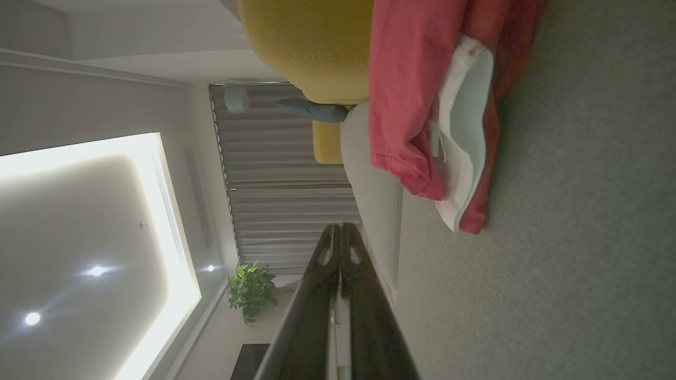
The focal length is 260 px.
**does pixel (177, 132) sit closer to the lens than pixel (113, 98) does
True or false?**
False

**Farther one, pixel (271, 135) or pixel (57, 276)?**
From the camera's viewpoint, the farther of pixel (271, 135) and pixel (57, 276) is pixel (271, 135).

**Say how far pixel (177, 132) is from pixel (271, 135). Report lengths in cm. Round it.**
The distance separating pixel (177, 132) and pixel (271, 135) is roughly 117 cm.

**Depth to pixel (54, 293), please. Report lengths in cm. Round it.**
Along the camera's viewing axis, pixel (54, 293) is 186 cm out.

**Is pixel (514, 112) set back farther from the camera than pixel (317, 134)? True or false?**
False

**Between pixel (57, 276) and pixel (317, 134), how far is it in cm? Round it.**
A straight line from pixel (317, 134) to pixel (57, 276) would be 252 cm long.

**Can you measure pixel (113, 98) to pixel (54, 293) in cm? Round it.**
Pixel (113, 98) and pixel (54, 293) sit about 167 cm from each other.

